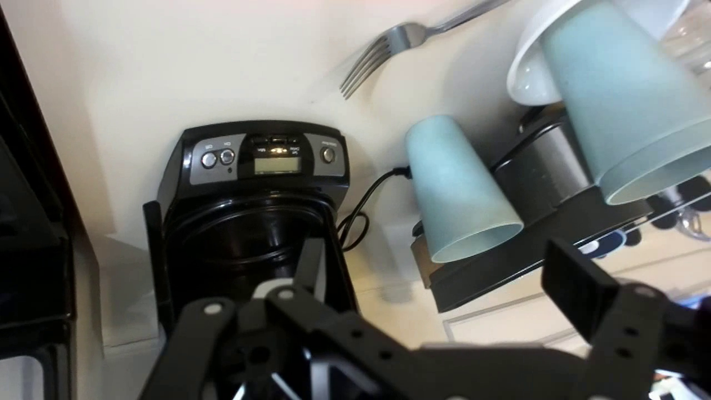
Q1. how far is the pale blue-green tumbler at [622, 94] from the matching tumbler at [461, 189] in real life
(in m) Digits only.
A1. 0.137

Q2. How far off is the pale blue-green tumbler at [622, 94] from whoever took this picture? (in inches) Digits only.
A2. 10.8

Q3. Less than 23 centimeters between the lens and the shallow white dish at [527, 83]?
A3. no

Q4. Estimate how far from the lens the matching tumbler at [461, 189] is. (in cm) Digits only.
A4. 36.1

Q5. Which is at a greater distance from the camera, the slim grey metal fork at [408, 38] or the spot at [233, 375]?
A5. slim grey metal fork at [408, 38]

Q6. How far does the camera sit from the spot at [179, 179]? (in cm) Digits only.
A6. 30.3

